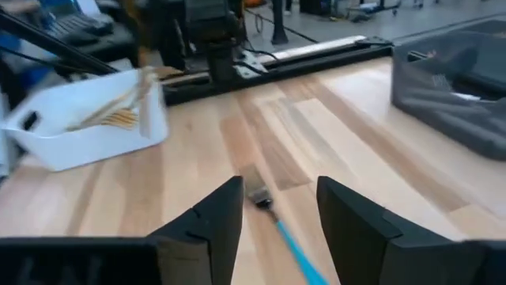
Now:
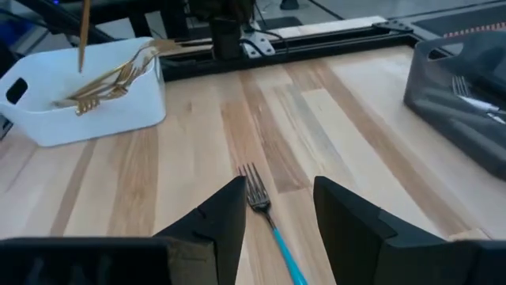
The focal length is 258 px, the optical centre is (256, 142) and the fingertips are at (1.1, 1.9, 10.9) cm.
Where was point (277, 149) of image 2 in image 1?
[275, 153]
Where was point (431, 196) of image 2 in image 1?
[426, 180]
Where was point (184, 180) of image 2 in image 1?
[189, 187]
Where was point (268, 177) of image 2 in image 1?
[269, 178]
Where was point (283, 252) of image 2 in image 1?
[287, 241]
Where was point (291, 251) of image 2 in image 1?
[295, 240]
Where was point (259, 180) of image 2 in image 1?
[261, 181]
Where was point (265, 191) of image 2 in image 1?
[267, 190]
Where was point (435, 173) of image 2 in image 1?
[428, 160]
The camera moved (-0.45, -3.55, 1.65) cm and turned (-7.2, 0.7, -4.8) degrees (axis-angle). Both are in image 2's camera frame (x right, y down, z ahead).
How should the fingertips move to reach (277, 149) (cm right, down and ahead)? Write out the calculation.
Same point in image 1: (275, 153)
Lens distortion: small
Without the rotation = (275, 153) rotated by (7.2, -0.7, 4.8) degrees = (272, 122)
Disparity in y = 122 - 149 = -27 px
Pixels from centre = 122 - 142 = -20 px
Depth = (focal length * move down - pixels from centre * move ahead) / disparity = (258 * (-3.55) - (-20) * 1.65) / (-27) = (-915.9 - (-33)) / (-27) = -882.9 / (-27) = 32.7 cm
Right of the camera = (x - centre x) * depth / focal length = (277 - 256) * 32.7 / 258 = 2.7 cm
Down from the camera = (y - centre y) * depth / focal length = (149 - 142) * 32.7 / 258 = 0.9 cm
From the fingertips = (right, down, depth) - fingertips = (2.7, 0.9, 32.7) - (1.1, 1.9, 10.9) = (1.6, -1.0, 21.8) cm
Between the fingers? no
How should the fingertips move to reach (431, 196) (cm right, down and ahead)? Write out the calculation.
Same point in image 1: (426, 180)
Lens distortion: small
Without the rotation = (426, 180) rotated by (7.2, -0.7, 4.8) degrees = (417, 161)
Disparity in y = 161 - 196 = -35 px
Pixels from centre = 161 - 142 = 19 px
Depth = (focal length * move down - pixels from centre * move ahead) / disparity = (258 * (-3.55) - 19 * 1.65) / (-35) = (-915.9 - 31.35) / (-35) = -947.25 / (-35) = 27.1 cm
Right of the camera = (x - centre x) * depth / focal length = (431 - 256) * 27.1 / 258 = 18.4 cm
Down from the camera = (y - centre y) * depth / focal length = (196 - 142) * 27.1 / 258 = 5.7 cm
From the fingertips = (right, down, depth) - fingertips = (18.4, 5.7, 27.1) - (1.1, 1.9, 10.9) = (17.3, 3.8, 16.2) cm
Between the fingers? no
